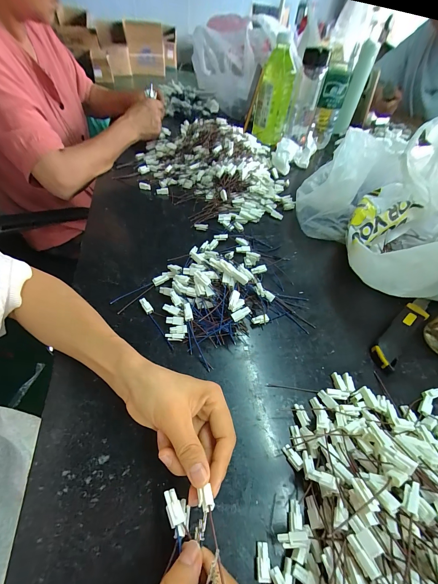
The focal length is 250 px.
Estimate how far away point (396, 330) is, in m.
0.349
